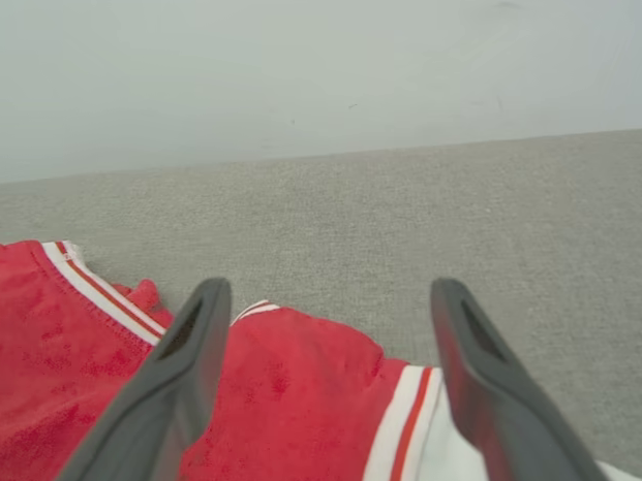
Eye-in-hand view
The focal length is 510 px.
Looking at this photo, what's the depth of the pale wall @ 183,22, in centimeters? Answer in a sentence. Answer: From the lens, the pale wall @ 183,22 is about 53.2 cm away.
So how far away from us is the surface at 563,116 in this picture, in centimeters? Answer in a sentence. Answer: From the viewpoint of this photo, the surface at 563,116 is 56.1 cm away.
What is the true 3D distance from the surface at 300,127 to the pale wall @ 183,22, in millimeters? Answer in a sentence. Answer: Between the surface at 300,127 and the pale wall @ 183,22, the distance is 163 mm.
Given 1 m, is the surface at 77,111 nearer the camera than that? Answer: yes
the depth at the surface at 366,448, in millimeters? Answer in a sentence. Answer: Relative to the camera, the surface at 366,448 sits at a depth of 190 mm.
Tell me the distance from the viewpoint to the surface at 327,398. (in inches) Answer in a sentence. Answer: In camera coordinates, the surface at 327,398 has a depth of 8.2 in.
